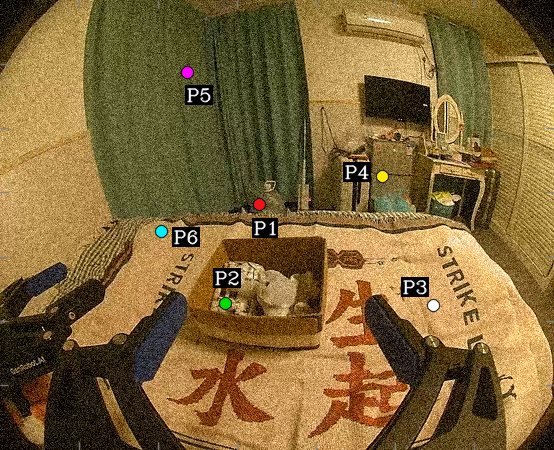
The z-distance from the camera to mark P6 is 0.7m.
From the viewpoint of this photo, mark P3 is 0.3m away.
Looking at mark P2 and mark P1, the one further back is mark P1.
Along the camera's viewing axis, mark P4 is 1.6m out.
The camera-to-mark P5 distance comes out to 1.3m.
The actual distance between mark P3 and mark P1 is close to 1.6m.
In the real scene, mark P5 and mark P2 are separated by 1.9m, point to point.
